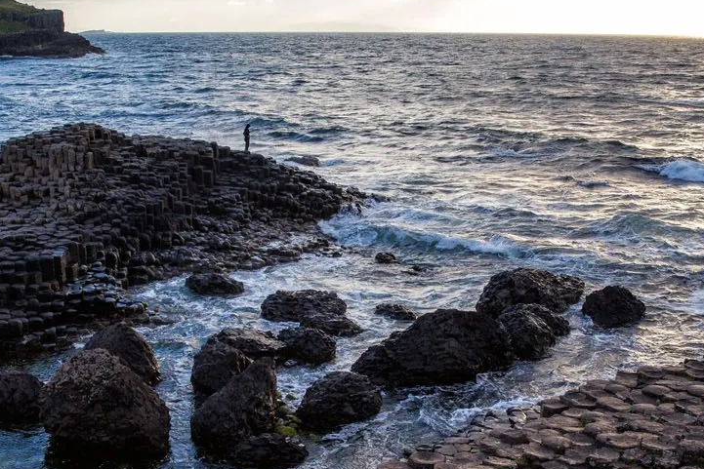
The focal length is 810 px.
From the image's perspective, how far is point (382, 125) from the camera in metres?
54.4

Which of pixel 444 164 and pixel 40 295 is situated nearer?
pixel 40 295

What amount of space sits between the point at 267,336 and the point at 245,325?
1.98 metres

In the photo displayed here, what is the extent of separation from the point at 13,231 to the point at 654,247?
739 inches

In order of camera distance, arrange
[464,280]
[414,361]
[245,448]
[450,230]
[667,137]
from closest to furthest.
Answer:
[245,448]
[414,361]
[464,280]
[450,230]
[667,137]

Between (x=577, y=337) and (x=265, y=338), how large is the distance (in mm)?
6752

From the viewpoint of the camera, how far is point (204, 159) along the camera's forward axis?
1208 inches

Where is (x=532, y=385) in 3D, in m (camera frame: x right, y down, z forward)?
(3.31, 2.79, 15.13)

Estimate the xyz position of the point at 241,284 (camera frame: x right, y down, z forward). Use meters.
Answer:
(-2.92, 1.31, 21.02)

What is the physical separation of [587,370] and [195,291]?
9695 millimetres

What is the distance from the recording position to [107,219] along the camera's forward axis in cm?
2278

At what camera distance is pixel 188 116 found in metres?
58.0

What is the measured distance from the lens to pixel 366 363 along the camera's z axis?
15.3 metres

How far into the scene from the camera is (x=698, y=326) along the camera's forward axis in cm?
1858

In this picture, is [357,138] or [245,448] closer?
[245,448]

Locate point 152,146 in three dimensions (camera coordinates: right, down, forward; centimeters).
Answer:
(-778, -343, 3095)

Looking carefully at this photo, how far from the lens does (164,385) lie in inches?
581

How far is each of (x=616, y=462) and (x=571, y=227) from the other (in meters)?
17.8

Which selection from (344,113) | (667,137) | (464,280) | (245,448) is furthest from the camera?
(344,113)

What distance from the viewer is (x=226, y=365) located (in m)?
14.5

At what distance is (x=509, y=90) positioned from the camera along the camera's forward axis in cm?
7728

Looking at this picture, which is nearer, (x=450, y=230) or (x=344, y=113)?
(x=450, y=230)

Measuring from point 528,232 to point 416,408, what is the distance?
14426 mm
